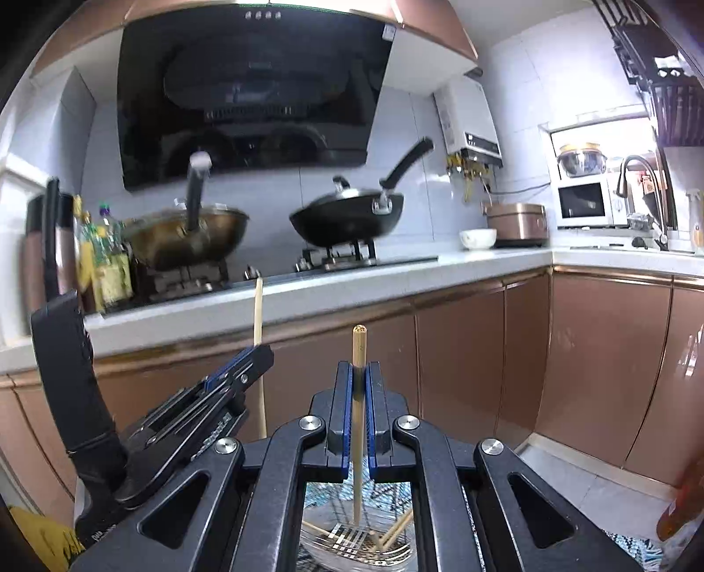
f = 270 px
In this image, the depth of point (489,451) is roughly 62 mm.
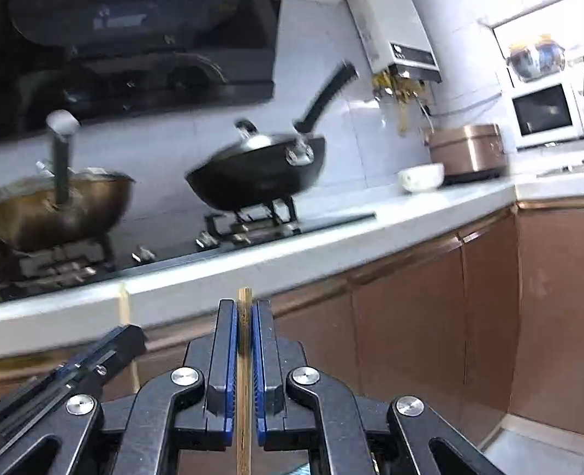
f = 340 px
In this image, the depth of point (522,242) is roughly 744 mm.
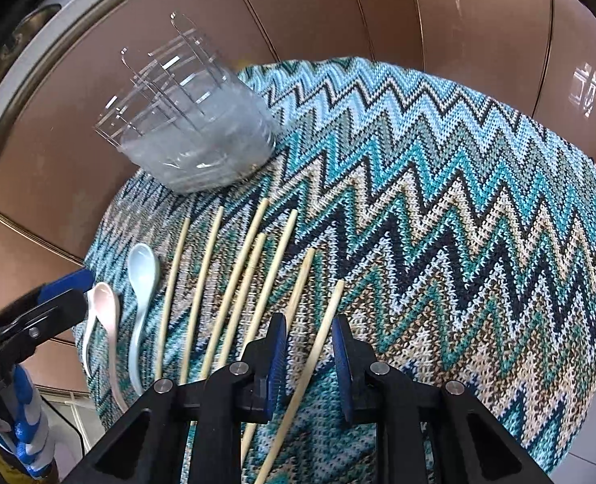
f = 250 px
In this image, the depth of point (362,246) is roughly 169 mm.
